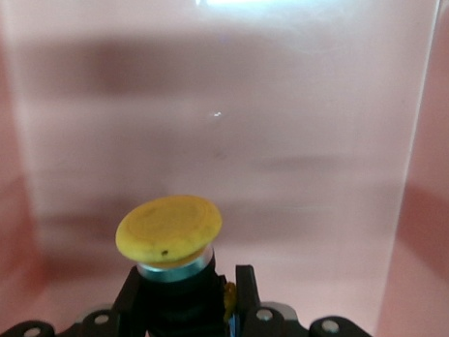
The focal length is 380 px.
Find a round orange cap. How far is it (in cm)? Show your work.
Location: (168, 230)
Edges: (116, 231), (220, 231)
Size in pixels = 220 − 116 = 104 px
Real size ≈ 3.8 cm
Distance = focal length × real size ÷ size in pixels = 380 × 3.8 ÷ 104 = 13.9 cm
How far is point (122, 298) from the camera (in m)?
0.13
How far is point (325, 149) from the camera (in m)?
0.21
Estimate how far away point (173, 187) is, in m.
0.22
